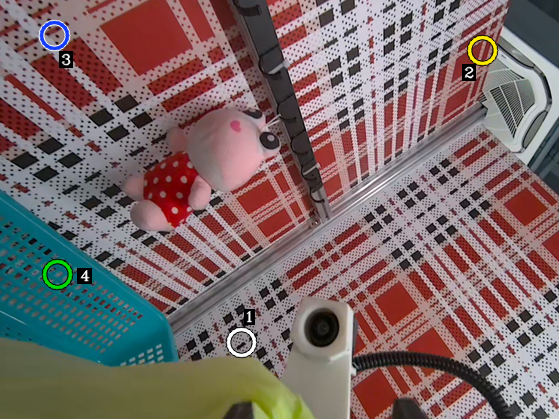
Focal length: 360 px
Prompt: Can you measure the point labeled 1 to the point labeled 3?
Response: approximately 66.2cm

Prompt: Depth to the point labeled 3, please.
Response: approximately 38.3cm

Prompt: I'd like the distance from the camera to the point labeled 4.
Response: approximately 51.2cm

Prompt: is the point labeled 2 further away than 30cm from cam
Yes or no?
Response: yes

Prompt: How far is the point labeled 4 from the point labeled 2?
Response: approximately 84.5cm

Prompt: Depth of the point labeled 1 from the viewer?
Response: approximately 85.1cm

